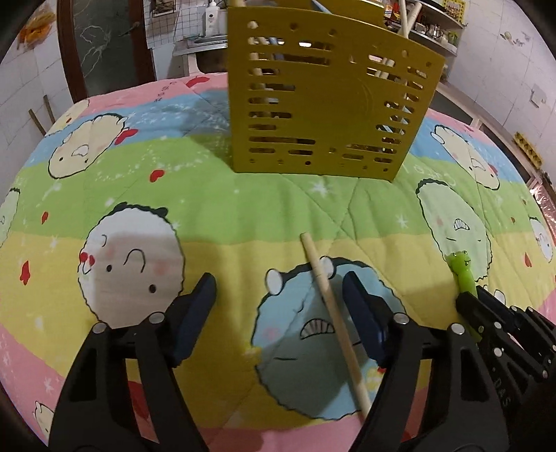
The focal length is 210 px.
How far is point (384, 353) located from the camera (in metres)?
0.061

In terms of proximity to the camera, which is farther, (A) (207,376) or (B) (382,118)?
(B) (382,118)

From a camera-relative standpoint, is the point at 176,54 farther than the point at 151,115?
Yes

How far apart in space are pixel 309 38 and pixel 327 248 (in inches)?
5.11

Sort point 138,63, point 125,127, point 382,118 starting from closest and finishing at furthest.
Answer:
1. point 382,118
2. point 125,127
3. point 138,63

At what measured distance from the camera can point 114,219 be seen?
132mm

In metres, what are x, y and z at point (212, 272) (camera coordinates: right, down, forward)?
(-0.039, 0.030, 0.121)

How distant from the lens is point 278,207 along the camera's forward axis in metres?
0.151

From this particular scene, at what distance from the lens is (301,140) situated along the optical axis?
150 mm

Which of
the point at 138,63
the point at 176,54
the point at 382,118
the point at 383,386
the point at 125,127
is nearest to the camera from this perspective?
the point at 383,386

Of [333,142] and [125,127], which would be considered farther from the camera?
[125,127]

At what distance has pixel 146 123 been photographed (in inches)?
8.07

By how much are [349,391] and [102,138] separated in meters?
0.345

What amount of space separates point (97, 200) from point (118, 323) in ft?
0.370

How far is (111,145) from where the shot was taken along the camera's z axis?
7.17 inches

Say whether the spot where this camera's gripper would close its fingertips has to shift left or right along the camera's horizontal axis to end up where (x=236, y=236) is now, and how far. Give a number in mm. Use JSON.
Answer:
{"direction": "left", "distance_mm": 26}

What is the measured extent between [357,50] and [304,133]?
0.071m

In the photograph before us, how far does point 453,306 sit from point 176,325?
6.95 inches

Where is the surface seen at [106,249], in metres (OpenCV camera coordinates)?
(-0.124, 0.020, 0.118)

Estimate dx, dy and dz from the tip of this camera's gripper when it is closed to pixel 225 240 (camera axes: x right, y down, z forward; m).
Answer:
(-0.033, -0.023, 0.003)

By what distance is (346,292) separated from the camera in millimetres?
108

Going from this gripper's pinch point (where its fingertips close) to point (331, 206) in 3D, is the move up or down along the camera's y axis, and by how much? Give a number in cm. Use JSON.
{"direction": "up", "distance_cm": 4.6}

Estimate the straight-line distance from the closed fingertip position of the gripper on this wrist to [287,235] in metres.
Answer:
0.028

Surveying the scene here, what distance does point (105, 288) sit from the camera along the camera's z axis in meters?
0.103

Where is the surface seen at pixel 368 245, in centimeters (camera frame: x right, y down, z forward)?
(6.1, 1.6, 13.7)

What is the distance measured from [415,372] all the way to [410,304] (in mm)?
82

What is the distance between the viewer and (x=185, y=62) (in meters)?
0.632
